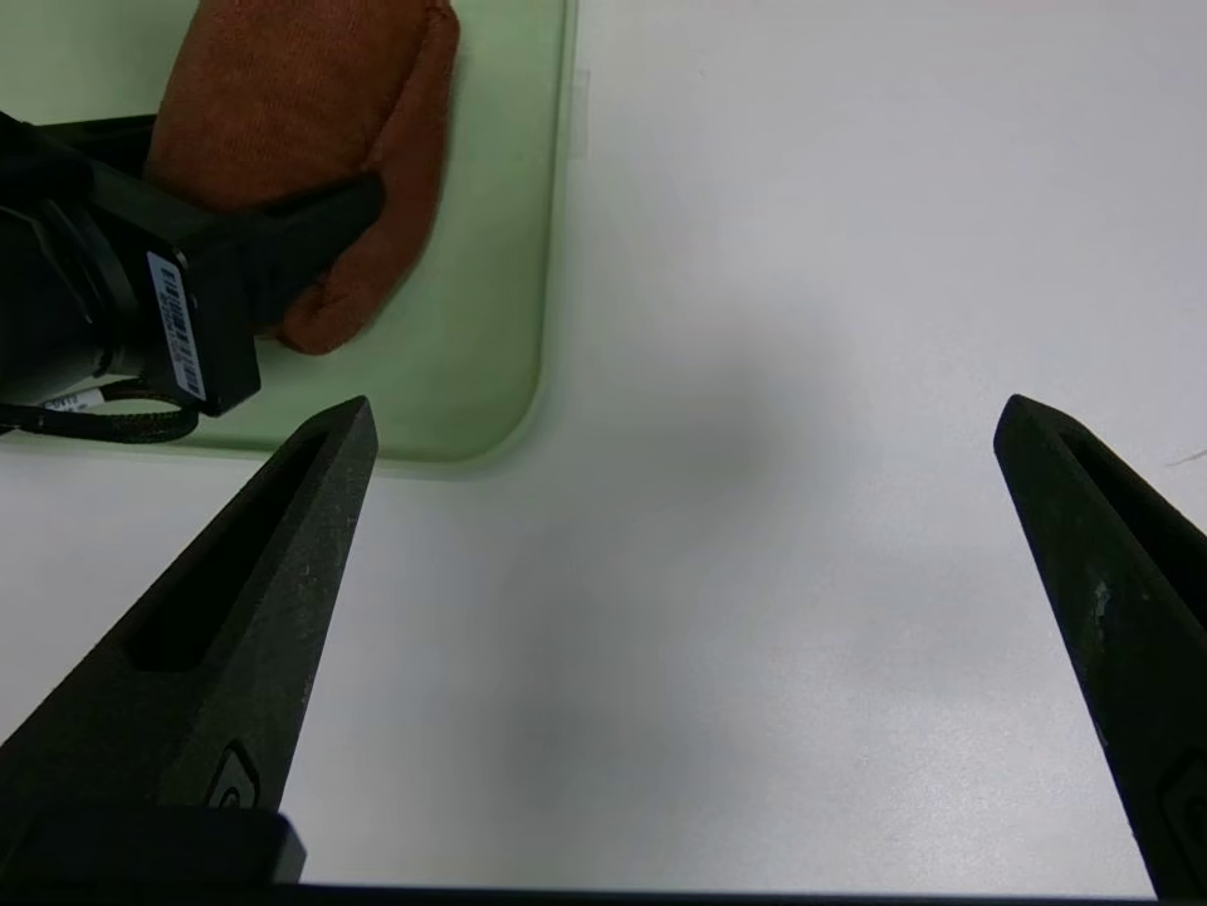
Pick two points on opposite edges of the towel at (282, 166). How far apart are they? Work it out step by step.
Actual span ≈ 8.4 cm
Edge pixels: (150, 152), (441, 184)
Span in the image = √((441 - 150)² + (184 - 152)²) = 293 px
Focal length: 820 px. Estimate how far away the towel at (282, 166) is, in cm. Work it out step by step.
Depth = focal length × actual span / span in the image = 820 × 8.4 / 293 = 23.5 cm
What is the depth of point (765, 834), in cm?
24.6
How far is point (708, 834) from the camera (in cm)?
24.9
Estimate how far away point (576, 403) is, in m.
0.268
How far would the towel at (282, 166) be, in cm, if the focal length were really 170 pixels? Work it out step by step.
Depth = focal length × actual span / span in the image = 170 × 8.4 / 293 = 4.9 cm
